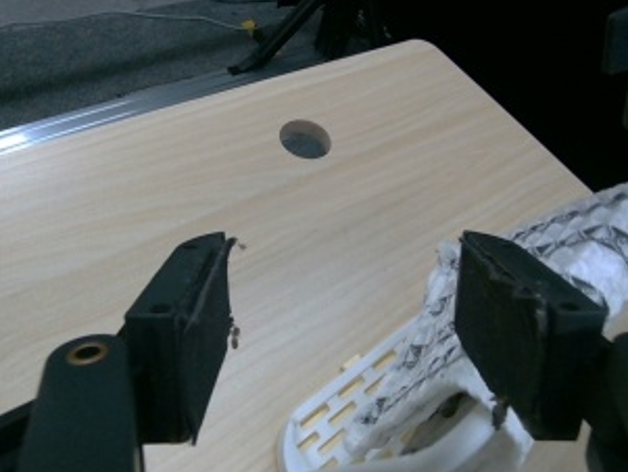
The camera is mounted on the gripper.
20 cm — is the spot at (572, 335) closer than that to the camera? True or false?

True

50 cm — is the spot at (280, 445) closer than that to the camera? True or false?

True

20 cm — is the spot at (368, 220) closer than that to the camera? True or false?

False

